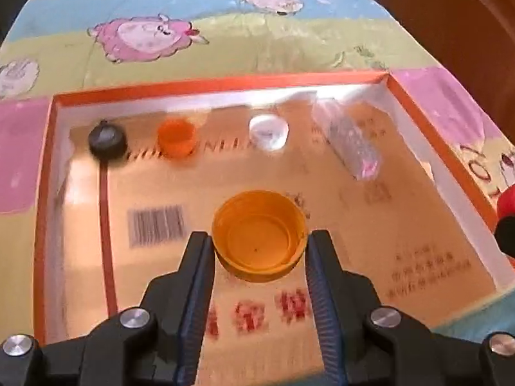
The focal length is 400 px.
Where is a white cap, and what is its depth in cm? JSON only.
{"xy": [269, 130], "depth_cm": 30.6}
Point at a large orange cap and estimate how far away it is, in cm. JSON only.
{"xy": [260, 235], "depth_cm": 12.5}
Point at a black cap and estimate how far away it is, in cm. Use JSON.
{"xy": [108, 139], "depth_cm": 27.5}
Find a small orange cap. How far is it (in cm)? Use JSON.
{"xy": [177, 137], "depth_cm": 29.5}
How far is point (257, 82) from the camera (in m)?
0.327
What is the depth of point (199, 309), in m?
0.090
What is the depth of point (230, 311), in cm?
20.7
